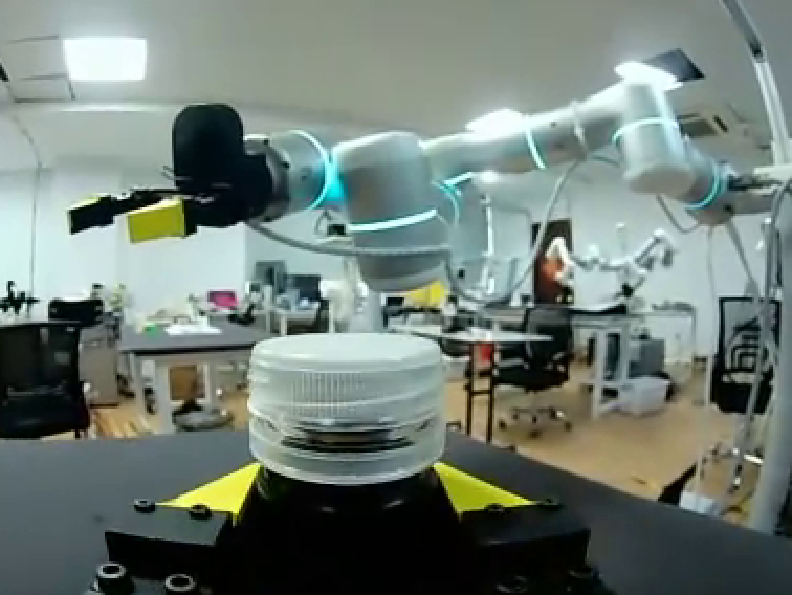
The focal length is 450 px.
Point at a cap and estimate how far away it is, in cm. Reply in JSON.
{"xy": [344, 403], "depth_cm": 8.6}
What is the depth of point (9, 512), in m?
0.296
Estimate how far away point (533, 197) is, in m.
4.724
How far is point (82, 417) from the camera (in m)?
1.324
